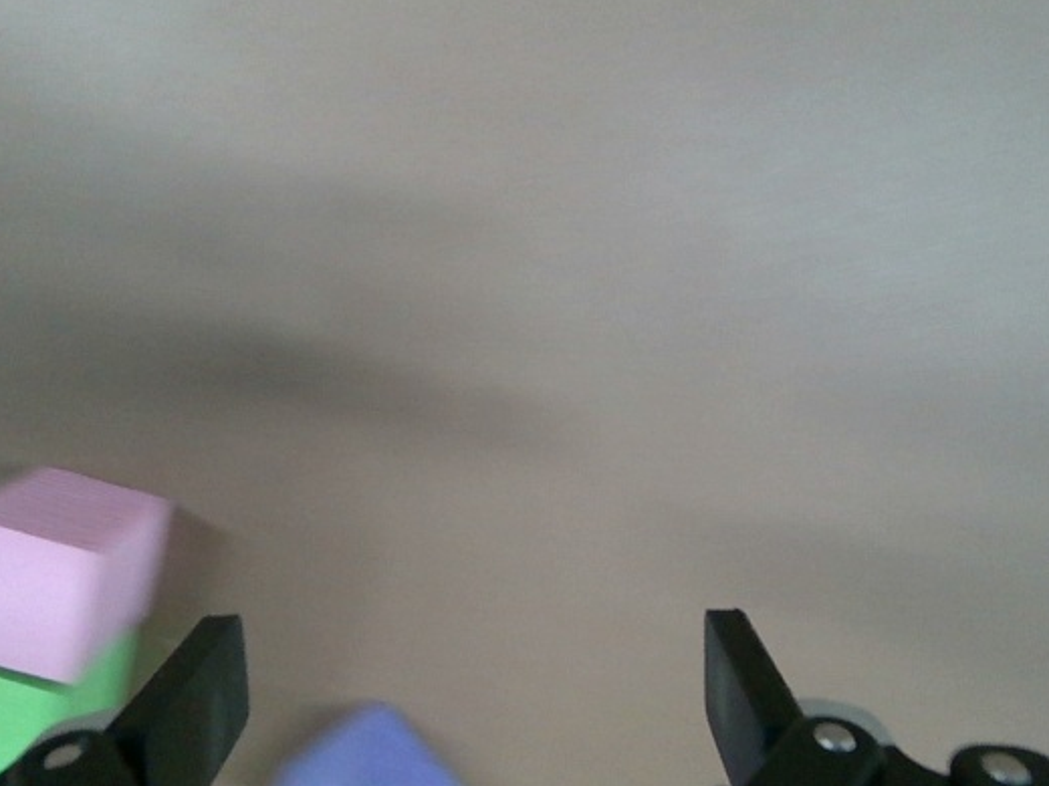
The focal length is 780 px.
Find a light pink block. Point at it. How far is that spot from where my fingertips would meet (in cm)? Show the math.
Where the fingertips would meet: pixel (478, 621), depth: about 16.4 cm
Light pink block: pixel (47, 565), depth: about 29.6 cm
Ahead = object depth - fingertip depth = 29.6 - 16.4 = 13.2 cm
Right of the fingertips: about -17.3 cm
Down from the fingertips: about 2.7 cm
Straight-line distance = sqrt(ahead^2 + right^2 + down^2) = sqrt(13.2^2 + (-17.3)^2 + 2.7^2) = 21.9 cm
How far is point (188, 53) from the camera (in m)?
0.33
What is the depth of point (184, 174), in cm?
33.7
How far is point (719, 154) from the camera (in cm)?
32.8
